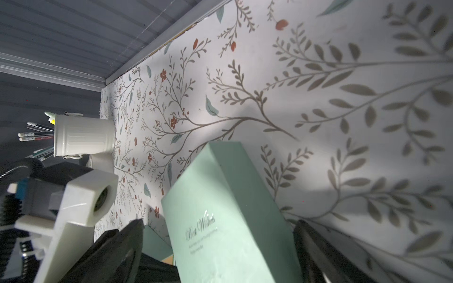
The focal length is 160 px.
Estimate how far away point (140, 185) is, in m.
0.29
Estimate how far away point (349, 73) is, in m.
0.08
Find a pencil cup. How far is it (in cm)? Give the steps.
Location: (83, 136)
Edges: (84, 117), (84, 154)
Apparent size = 154 - 117 = 37 px
Actual size ≈ 8.6 cm
Depth = focal length × actual size / apparent size = 160 × 8.6 / 37 = 37.2 cm
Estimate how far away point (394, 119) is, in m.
0.07
